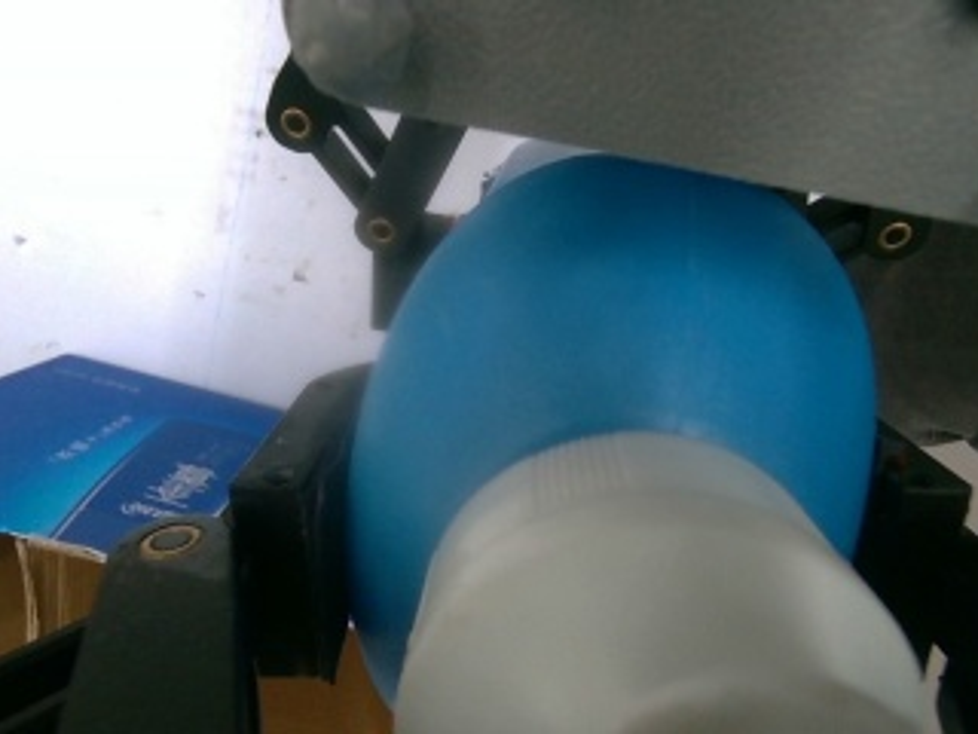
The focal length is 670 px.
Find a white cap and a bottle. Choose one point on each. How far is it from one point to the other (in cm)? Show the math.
White cap: at (646, 604), depth ≈ 4.7 cm
Bottle: at (615, 454), depth ≈ 6.1 cm
Difference in the image plane ≈ 0.9 cm
Depth difference = 6.1 - 4.7 = 1.4 cm
Straight-line distance = sqrt(difference in the image plane^2 + depth difference^2) = sqrt(0.9^2 + 1.4^2) = 1.7 cm
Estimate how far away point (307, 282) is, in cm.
36.5
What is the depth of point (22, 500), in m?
0.244
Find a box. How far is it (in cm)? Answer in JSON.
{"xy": [10, 475], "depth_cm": 25.6}
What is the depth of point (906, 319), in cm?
47.2
